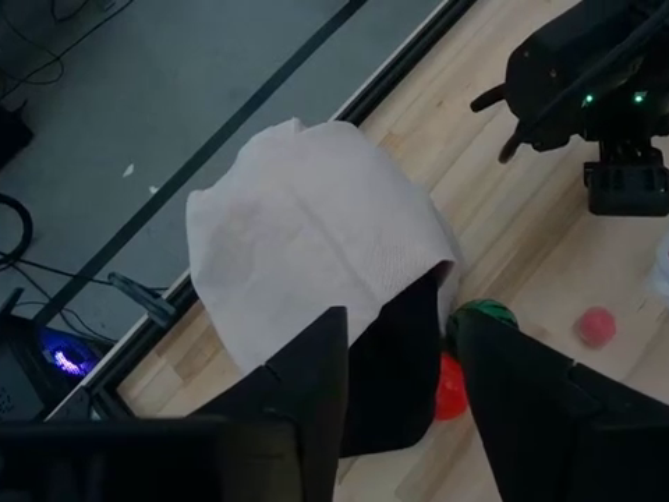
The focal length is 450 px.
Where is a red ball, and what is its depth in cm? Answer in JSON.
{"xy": [598, 328], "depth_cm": 39.4}
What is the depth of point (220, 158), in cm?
165.5
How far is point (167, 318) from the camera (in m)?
0.488
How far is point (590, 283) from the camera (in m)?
0.431
